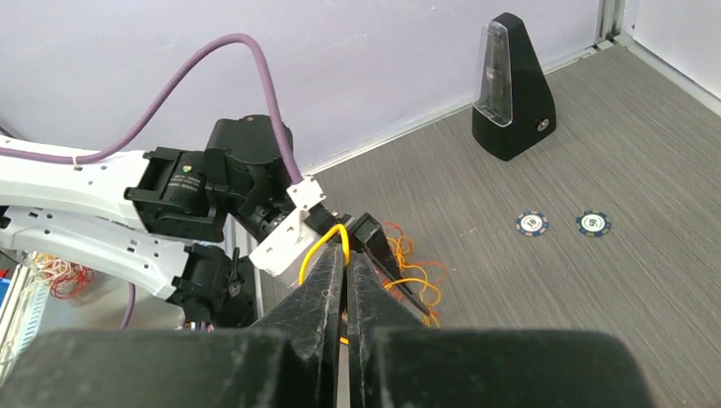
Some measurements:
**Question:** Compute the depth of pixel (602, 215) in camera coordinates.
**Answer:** About 55.9 cm

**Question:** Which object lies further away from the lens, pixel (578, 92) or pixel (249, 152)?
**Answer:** Pixel (578, 92)

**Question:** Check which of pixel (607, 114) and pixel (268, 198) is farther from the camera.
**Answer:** Pixel (607, 114)

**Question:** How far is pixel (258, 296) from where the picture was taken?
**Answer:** About 66.8 cm

